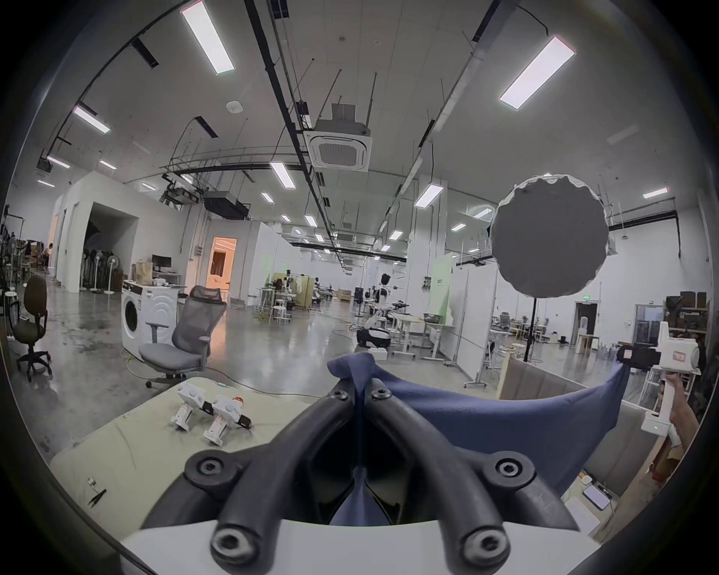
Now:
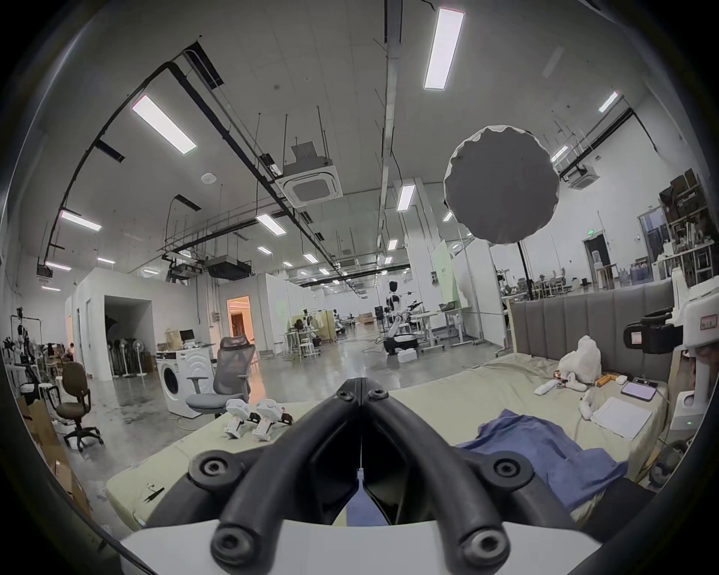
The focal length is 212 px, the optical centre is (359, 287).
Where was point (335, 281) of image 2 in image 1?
[326, 250]
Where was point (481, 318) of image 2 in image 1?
[460, 342]
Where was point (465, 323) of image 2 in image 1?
[442, 340]
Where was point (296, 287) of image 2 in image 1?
[286, 244]
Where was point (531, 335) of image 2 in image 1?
[521, 394]
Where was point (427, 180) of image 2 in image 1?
[453, 187]
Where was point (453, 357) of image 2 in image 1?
[421, 371]
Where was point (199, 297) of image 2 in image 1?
[188, 226]
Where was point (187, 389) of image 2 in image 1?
[144, 333]
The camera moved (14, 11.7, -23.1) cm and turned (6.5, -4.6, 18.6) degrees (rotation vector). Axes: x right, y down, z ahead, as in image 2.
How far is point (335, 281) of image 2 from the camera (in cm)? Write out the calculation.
Same point in image 1: (326, 250)
Lens distortion: small
With the camera's turn undone = (326, 250) rotated by (-6.5, 4.6, -18.6) degrees = (337, 284)
Shift in y = 284 - 281 = 3 px, too small to triangulate
Depth by eye ≈ 794.1 cm
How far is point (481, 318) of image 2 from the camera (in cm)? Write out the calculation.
Same point in image 1: (460, 342)
Lens distortion: too large to triangulate
Depth by eye ≈ 337.5 cm
